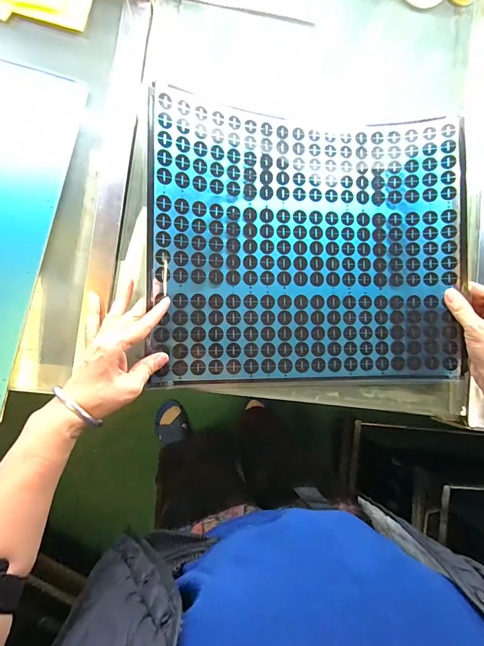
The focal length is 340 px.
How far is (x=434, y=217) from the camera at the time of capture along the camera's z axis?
1.427ft

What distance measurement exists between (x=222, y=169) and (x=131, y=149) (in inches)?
4.44

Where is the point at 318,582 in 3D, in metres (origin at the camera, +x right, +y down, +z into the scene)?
(0.045, 0.154, 0.204)

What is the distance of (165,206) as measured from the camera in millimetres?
375

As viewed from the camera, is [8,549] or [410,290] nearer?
[8,549]

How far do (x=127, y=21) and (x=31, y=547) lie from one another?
0.58m

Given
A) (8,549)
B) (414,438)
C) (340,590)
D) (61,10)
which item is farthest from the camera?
(414,438)

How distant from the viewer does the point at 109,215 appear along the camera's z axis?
1.304 feet

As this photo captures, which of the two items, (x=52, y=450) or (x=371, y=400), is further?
(x=371, y=400)

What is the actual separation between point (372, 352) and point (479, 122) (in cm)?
37.1

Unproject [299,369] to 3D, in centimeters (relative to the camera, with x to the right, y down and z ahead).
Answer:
(7.2, 5.7, 42.2)

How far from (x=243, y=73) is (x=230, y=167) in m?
0.15

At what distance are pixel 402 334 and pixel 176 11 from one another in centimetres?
50.7

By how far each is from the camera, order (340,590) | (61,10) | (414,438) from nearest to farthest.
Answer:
1. (340,590)
2. (61,10)
3. (414,438)

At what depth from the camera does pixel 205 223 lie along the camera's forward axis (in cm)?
40.1

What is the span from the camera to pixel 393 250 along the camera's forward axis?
0.44 m

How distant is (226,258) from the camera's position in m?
0.41

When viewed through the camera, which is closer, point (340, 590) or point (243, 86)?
point (340, 590)

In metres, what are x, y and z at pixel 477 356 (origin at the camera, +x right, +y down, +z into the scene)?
(0.273, 0.038, 0.389)

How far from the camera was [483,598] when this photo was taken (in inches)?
7.27

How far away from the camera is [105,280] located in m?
0.39

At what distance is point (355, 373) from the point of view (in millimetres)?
434

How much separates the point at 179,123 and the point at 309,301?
0.845 feet
